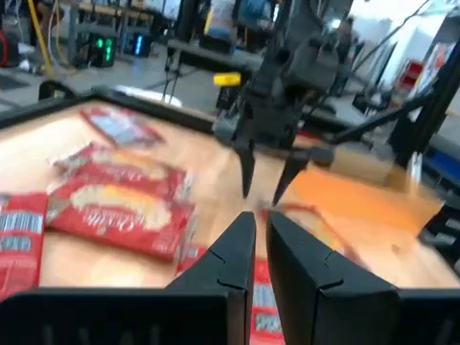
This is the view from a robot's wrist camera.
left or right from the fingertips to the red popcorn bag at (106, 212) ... Left.
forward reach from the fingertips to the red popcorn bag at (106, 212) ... 8.4 inches.
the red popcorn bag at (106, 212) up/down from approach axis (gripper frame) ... 4.0 inches down.
